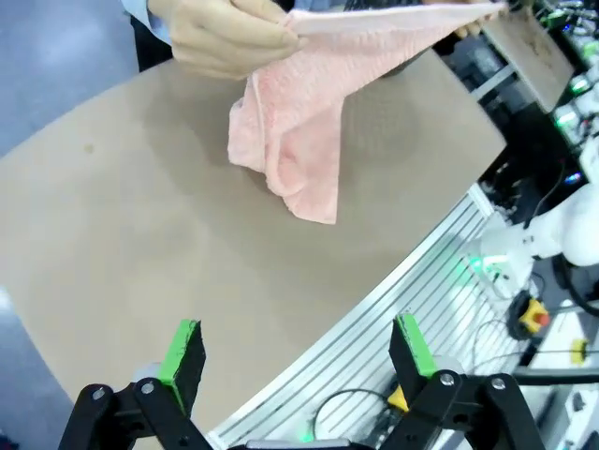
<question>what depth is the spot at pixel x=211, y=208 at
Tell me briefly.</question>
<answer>Maybe 54.6 cm.</answer>
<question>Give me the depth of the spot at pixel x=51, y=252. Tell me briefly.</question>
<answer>Depth: 44.3 cm.</answer>
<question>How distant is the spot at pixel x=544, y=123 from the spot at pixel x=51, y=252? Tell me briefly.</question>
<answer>approx 203.7 cm</answer>
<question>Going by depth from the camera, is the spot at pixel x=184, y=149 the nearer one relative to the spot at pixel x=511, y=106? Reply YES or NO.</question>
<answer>YES.</answer>
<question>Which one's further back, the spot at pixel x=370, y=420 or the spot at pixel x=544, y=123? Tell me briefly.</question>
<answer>The spot at pixel x=544, y=123, I'd say.</answer>
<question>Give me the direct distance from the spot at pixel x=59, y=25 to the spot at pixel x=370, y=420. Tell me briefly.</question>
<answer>Best guess: 243.3 cm.</answer>
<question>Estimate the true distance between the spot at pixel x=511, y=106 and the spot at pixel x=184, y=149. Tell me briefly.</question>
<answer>It comes to 186.7 cm.</answer>
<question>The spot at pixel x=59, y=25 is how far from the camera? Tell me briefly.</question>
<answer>I'd say 140.8 cm.</answer>
